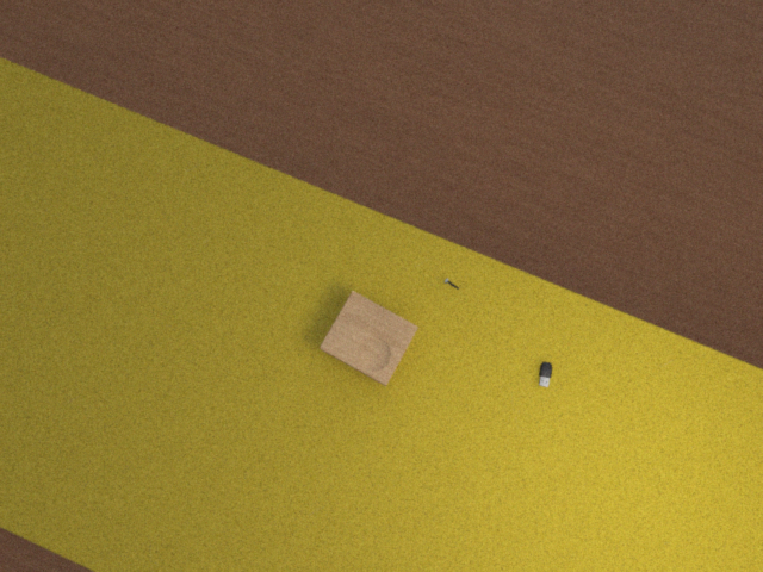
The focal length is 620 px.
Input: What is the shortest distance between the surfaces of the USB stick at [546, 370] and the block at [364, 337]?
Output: 6.6 inches
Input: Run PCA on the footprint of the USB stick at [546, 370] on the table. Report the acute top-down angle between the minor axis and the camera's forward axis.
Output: 78 degrees
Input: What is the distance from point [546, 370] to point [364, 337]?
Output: 9.5 inches
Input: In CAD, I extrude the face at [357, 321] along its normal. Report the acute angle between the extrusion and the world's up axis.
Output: 0 degrees
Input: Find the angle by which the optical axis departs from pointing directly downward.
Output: 11 degrees
